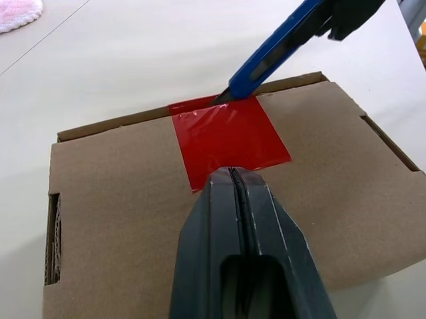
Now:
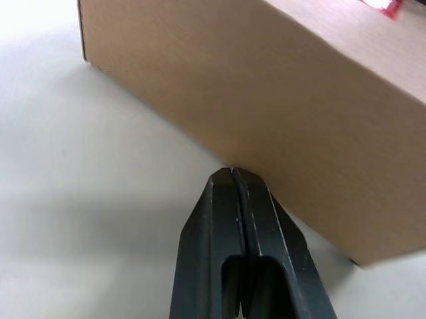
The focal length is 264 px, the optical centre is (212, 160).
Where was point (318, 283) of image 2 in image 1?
on the gripper
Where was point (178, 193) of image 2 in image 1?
out of view
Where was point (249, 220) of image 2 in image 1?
on the gripper
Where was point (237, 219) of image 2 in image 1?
on the gripper
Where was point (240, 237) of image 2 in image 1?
on the gripper
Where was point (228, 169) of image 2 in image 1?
on the gripper
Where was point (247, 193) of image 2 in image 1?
on the gripper
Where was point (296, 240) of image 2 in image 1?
on the gripper
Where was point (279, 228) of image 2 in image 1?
on the gripper
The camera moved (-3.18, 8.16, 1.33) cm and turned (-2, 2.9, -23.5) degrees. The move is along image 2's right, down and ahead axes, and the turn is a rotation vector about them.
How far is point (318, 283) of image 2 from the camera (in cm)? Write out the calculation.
Match in image 1: it moves with the camera, so can't triangulate
Depth ≈ 5.5 cm
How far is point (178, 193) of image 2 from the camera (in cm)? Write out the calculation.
Match in image 1: out of view, so can't triangulate
Depth ≈ 9.4 cm
